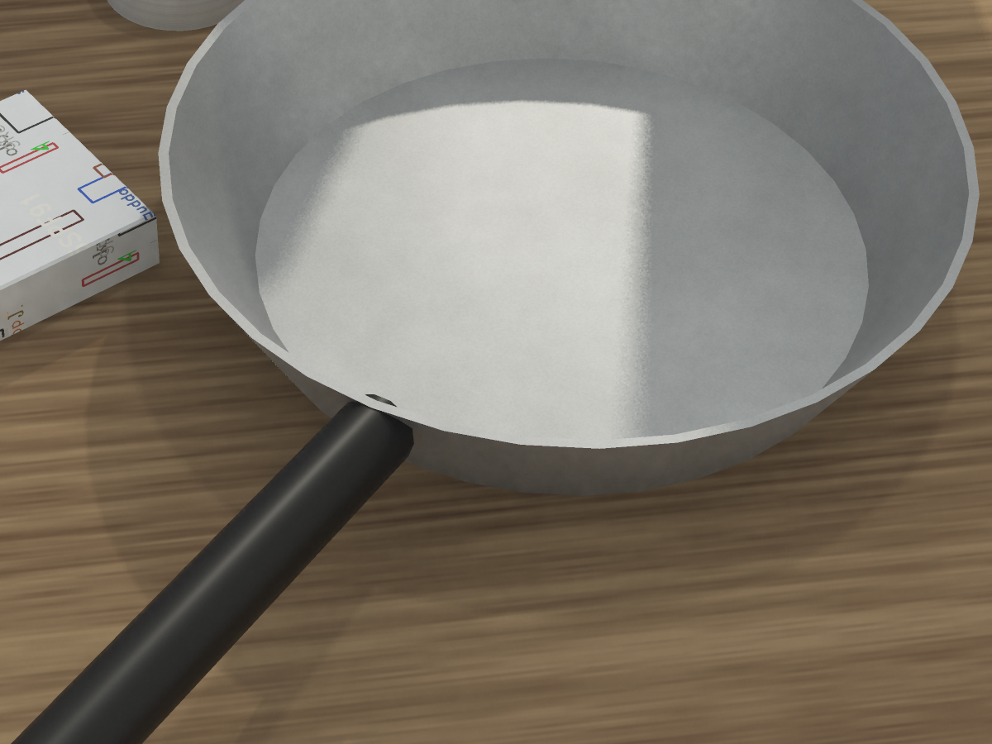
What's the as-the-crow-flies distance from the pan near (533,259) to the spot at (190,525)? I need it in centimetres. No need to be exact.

14 centimetres

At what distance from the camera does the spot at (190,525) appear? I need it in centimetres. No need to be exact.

79 centimetres

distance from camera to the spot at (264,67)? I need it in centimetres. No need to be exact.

88 centimetres

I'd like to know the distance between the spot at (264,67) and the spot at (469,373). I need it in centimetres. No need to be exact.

13 centimetres

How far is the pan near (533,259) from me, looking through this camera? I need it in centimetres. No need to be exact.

86 centimetres

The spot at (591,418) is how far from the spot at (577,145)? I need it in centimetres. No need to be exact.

12 centimetres

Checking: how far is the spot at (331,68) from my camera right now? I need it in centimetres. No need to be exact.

90 centimetres

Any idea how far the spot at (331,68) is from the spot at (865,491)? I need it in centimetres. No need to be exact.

23 centimetres

